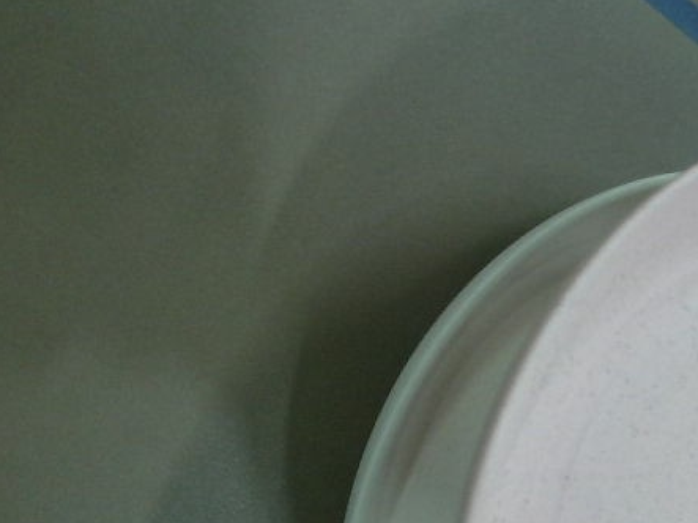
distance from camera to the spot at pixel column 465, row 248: 0.207 m.
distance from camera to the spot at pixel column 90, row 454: 0.179 m.
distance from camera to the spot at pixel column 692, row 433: 0.183 m.
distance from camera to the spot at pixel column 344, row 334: 0.198 m.
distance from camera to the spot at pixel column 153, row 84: 0.173 m.
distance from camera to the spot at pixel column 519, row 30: 0.204 m.
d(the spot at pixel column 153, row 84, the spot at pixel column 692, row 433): 0.159 m.
